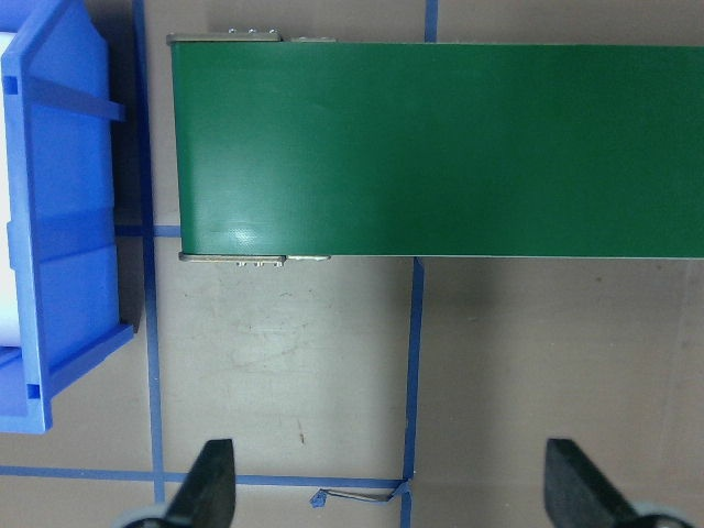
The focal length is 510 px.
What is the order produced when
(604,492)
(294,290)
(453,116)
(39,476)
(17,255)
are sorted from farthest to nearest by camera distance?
(39,476) → (294,290) → (453,116) → (17,255) → (604,492)

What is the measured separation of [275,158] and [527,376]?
0.298 m

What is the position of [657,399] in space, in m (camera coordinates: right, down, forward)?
(0.279, 0.127, 0.471)

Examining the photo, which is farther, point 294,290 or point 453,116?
point 294,290

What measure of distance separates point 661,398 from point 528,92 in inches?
12.36

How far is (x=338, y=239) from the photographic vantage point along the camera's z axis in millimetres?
380

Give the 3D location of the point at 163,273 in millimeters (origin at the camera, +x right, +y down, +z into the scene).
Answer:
(-173, 9, 455)

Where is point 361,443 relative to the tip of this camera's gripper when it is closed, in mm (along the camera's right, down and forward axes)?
(-8, 112, 320)

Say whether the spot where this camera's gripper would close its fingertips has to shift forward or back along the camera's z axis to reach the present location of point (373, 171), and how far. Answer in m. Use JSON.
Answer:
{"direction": "forward", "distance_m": 0.212}

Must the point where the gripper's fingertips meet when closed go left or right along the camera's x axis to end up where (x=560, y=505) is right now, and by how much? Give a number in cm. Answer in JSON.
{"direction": "right", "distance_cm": 4.2}

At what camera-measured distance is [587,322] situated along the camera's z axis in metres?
0.459

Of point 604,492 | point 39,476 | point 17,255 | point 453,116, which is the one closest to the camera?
point 604,492

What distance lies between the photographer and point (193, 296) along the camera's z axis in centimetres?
45.8

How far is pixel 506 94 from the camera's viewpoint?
1.191 ft

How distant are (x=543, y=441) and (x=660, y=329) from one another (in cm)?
14.8

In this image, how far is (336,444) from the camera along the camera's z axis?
48.1cm

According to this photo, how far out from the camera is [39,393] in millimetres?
327

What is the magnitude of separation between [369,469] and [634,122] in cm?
37.1

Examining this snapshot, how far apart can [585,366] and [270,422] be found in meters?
0.297

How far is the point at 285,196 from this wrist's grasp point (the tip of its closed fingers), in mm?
249

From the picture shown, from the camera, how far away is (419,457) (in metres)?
0.482

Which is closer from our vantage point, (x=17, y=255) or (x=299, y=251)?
(x=17, y=255)

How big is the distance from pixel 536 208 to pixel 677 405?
0.846 feet

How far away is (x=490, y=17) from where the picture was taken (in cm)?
41.7

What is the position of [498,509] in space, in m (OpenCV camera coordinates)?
(0.137, 0.238, 0.490)

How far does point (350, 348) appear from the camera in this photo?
465 mm

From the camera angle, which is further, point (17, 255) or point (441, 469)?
point (441, 469)
